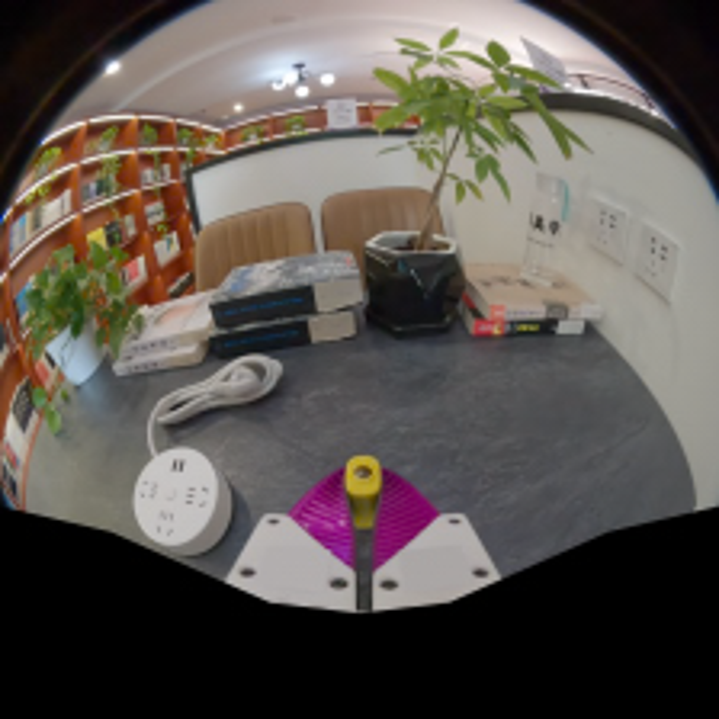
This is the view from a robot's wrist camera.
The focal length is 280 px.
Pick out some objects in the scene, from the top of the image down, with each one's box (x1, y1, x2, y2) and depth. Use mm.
- potted plant: [241, 125, 266, 144], 3076 mm
- brown leather chair: [321, 186, 443, 279], 827 mm
- brown leather chair: [196, 202, 315, 292], 761 mm
- white book: [154, 231, 180, 266], 2200 mm
- thick black book: [209, 250, 363, 327], 333 mm
- beige book: [465, 263, 603, 321], 362 mm
- white book: [119, 292, 215, 356], 382 mm
- thick black book: [209, 308, 356, 360], 366 mm
- white book: [112, 340, 209, 376], 357 mm
- round white power strip: [135, 446, 231, 555], 169 mm

